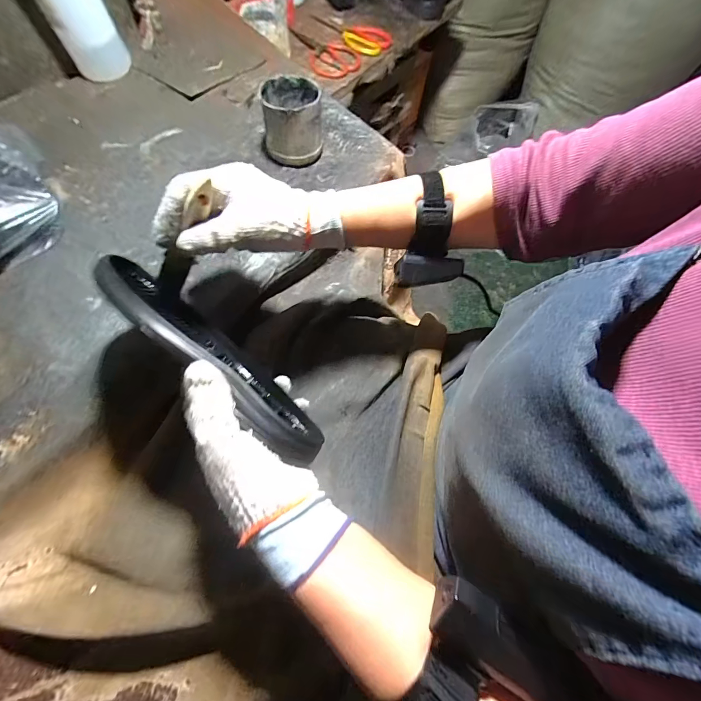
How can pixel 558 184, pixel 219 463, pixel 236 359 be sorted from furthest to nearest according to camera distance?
pixel 236 359 > pixel 558 184 > pixel 219 463

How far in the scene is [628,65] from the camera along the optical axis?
103.2 cm

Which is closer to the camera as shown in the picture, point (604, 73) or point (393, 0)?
point (393, 0)

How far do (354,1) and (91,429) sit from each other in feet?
3.636

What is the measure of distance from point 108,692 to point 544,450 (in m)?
0.461

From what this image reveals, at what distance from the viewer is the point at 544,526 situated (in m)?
0.177

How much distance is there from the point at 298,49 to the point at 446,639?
39.59 inches

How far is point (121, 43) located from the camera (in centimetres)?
63.4

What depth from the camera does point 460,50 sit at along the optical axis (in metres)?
1.160

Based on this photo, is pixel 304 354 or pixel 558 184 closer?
pixel 558 184

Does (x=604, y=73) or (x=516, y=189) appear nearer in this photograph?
(x=516, y=189)

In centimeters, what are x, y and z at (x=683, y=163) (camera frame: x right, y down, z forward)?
(20.7, -11.6, 21.5)

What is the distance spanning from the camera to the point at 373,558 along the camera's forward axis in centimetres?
26.2

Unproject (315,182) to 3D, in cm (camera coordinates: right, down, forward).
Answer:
(-5.5, -26.7, 54.8)

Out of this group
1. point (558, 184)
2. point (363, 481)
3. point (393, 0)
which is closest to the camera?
point (558, 184)

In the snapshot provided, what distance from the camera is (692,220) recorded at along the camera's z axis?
0.661 feet

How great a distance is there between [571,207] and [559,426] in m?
0.205

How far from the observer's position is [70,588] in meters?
0.352

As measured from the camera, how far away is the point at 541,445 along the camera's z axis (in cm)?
18.2

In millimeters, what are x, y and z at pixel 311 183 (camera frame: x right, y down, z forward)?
(-63, -266, 549)

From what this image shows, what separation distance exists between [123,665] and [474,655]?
355 millimetres

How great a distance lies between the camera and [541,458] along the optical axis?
0.181 m

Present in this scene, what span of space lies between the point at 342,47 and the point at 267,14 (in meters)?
0.170
